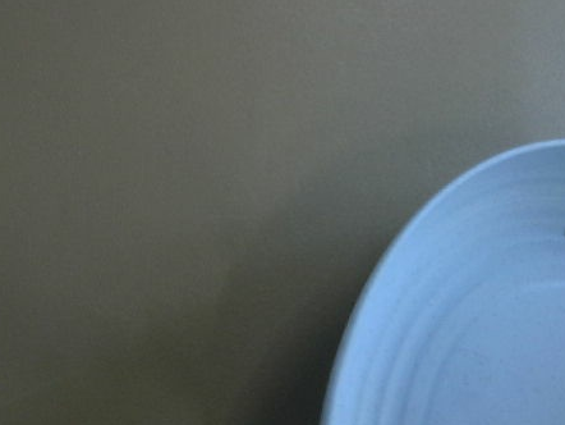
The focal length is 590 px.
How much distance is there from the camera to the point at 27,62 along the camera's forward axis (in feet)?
0.661

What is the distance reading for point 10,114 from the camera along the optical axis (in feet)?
0.645

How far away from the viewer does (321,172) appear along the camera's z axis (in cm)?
21.8

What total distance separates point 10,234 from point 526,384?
0.591ft

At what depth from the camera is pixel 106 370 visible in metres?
0.187

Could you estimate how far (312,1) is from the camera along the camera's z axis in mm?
233

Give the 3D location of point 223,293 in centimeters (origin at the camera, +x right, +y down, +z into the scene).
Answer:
(-2.0, 2.7, 20.0)

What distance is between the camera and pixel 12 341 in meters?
0.182

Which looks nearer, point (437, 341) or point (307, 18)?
point (437, 341)

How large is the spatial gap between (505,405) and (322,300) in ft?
0.235

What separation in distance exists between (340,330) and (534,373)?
0.070 metres

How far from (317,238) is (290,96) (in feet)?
0.179

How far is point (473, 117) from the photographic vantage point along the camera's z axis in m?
0.239

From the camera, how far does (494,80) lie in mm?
245

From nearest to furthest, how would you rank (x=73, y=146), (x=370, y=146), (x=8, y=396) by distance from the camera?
(x=8, y=396) < (x=73, y=146) < (x=370, y=146)

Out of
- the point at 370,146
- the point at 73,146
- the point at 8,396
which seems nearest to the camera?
the point at 8,396

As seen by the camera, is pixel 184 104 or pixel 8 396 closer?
pixel 8 396

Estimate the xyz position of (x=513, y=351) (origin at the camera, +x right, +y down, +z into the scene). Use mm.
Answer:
(80, 48, 211)

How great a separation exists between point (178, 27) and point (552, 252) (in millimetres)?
160

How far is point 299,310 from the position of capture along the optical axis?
0.205 m

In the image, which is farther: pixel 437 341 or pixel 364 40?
pixel 364 40

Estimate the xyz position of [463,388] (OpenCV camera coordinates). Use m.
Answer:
(0.061, 0.059, 0.203)

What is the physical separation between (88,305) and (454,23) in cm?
18.1
